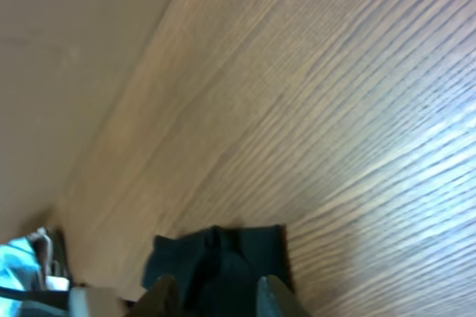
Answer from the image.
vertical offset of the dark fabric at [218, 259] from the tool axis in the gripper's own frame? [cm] 18.7cm down
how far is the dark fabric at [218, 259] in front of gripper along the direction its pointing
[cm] 24.1cm
